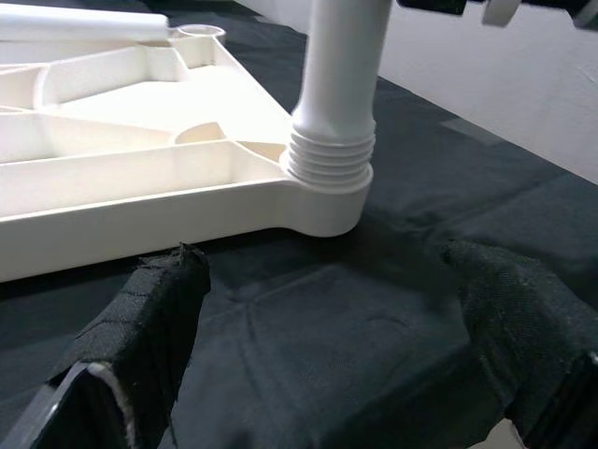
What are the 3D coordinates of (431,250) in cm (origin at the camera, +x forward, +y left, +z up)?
(24.1, -8.3, -1.6)

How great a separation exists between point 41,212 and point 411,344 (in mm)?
188

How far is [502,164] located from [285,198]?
23.7cm

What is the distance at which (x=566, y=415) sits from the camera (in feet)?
0.203

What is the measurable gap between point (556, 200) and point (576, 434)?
0.298 meters

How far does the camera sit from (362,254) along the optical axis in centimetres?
22.9

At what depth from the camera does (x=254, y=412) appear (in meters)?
0.153

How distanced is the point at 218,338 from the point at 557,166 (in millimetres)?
351

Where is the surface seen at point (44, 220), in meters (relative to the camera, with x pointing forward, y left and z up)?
(0.182, 0.124, 0.003)

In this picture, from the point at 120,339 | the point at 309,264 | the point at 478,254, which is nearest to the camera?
the point at 120,339

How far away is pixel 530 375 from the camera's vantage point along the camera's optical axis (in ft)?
0.223

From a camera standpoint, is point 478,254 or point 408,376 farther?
point 408,376

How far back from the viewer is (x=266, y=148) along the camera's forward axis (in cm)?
24.3

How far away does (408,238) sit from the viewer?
9.72 inches

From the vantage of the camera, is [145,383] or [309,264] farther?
[309,264]

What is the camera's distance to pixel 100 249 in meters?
0.198

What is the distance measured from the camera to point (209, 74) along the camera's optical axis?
16.93 inches

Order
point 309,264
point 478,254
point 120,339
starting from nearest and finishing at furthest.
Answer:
point 120,339 → point 478,254 → point 309,264

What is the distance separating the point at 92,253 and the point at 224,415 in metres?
0.110

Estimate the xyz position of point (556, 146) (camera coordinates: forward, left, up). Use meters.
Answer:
(0.420, -0.287, 0.089)

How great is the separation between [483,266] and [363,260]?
14.0 cm

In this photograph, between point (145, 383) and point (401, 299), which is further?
point (401, 299)

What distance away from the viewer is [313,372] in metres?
0.168
